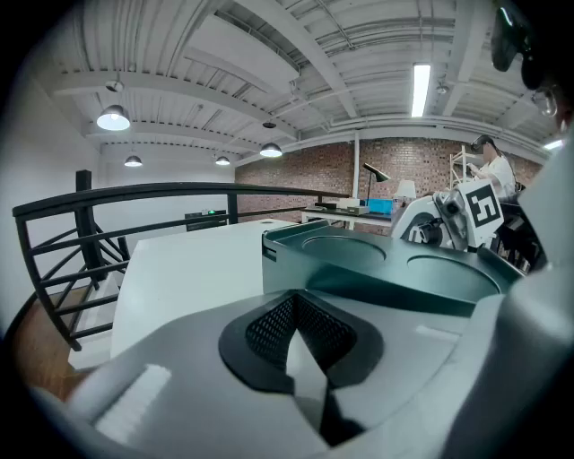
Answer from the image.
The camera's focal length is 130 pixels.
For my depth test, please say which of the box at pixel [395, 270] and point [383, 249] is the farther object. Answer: point [383, 249]
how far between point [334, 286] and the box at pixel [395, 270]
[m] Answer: approx. 0.048 meters
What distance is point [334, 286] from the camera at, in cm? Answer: approx. 9.6 centimeters
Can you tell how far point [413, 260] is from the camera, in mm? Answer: approx. 95 millimeters
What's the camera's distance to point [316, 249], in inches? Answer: approx. 4.9 inches
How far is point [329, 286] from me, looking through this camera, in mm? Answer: approx. 99 millimeters
